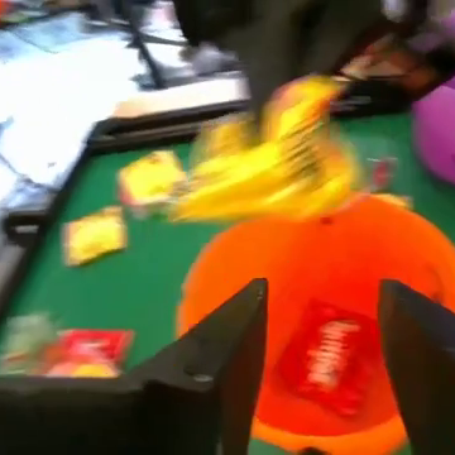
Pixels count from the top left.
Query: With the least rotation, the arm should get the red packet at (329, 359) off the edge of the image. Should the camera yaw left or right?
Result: left
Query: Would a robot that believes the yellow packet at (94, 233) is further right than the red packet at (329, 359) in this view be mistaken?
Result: yes
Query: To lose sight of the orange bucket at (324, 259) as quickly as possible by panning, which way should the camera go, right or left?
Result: left
